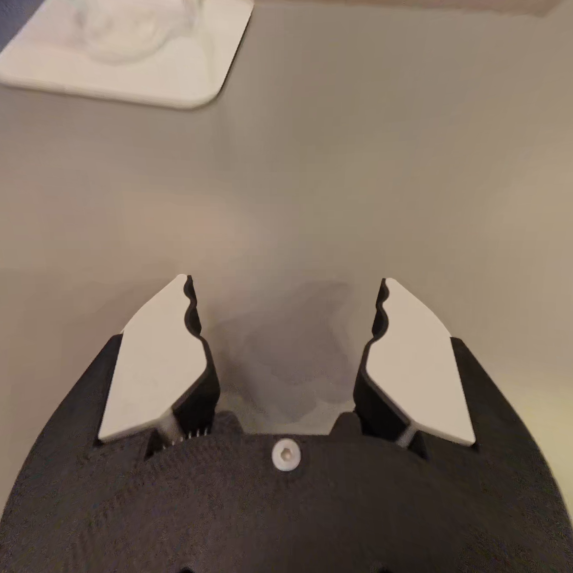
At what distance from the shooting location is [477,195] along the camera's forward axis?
0.587 ft

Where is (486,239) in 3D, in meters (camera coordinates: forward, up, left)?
(0.167, 0.032, -0.139)

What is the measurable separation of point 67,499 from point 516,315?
0.214m

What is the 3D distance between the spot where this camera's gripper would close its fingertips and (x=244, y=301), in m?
0.035

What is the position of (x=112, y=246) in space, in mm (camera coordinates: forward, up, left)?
(174, 29, 125)

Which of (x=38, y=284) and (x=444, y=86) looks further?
(x=444, y=86)

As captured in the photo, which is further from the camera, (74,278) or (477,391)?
(74,278)

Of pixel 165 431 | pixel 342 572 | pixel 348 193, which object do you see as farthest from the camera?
pixel 348 193

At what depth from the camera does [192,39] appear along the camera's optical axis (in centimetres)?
24.1

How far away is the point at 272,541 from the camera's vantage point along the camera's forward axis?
0.131 feet

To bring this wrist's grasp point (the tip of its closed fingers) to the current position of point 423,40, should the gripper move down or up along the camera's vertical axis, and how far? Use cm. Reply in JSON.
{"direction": "up", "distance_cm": 23.6}

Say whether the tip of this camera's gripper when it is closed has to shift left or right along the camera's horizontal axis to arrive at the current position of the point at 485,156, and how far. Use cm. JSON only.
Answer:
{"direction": "right", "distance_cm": 15.7}

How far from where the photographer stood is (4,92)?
0.742 feet

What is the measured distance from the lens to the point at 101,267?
16.8 centimetres

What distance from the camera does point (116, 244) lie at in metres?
0.174

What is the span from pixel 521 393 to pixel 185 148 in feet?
0.942

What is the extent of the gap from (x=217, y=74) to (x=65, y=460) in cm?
29.2

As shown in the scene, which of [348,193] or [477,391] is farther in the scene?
[348,193]

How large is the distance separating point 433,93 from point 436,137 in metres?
0.052

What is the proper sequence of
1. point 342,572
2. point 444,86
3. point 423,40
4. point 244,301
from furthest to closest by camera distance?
point 423,40, point 444,86, point 244,301, point 342,572

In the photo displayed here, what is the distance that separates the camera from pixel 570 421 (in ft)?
0.429

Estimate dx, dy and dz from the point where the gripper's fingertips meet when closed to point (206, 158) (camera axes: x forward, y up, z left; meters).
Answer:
(0.052, 0.097, 0.065)

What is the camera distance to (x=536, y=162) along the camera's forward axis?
0.613ft

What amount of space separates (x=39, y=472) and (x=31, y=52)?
15.22 inches

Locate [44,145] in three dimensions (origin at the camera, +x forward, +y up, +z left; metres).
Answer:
(0.205, 0.120, 0.206)

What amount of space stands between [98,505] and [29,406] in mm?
154

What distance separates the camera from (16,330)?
156 mm
